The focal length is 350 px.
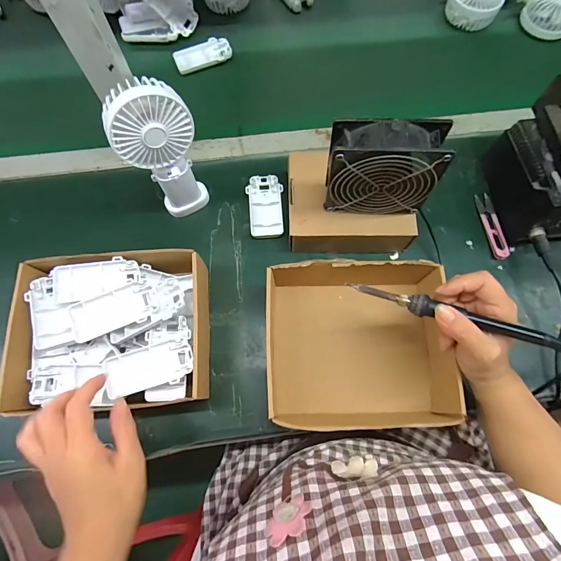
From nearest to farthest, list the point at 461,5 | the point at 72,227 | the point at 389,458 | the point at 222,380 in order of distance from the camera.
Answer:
1. the point at 389,458
2. the point at 222,380
3. the point at 72,227
4. the point at 461,5

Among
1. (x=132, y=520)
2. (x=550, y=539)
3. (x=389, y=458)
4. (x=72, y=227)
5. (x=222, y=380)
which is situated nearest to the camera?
(x=550, y=539)

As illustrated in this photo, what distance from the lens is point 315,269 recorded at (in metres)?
0.41

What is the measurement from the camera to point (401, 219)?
44.8 cm

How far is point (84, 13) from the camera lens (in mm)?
335

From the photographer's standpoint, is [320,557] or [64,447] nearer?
[320,557]

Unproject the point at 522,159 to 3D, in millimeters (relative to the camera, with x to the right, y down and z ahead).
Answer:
(313, -156, 449)

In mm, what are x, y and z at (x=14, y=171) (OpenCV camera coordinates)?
(-405, -166, 536)

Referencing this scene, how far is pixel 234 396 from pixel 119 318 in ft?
0.54

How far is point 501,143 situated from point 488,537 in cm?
47.8

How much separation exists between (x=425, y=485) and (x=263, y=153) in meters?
0.47

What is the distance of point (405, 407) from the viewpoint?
427mm

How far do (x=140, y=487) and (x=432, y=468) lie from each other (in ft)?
0.82

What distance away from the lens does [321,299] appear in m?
0.46

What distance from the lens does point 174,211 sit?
19.54 inches

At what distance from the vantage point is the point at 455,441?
453 millimetres

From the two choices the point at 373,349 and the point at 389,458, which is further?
the point at 373,349

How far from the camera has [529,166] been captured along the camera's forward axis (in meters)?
0.44

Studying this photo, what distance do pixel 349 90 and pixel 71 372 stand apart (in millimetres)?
569

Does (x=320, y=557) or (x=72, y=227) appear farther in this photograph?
(x=72, y=227)

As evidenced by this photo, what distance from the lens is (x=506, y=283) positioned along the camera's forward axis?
476mm

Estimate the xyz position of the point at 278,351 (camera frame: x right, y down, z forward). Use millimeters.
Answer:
(-3, 91, 444)

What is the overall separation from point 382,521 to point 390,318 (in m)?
0.26
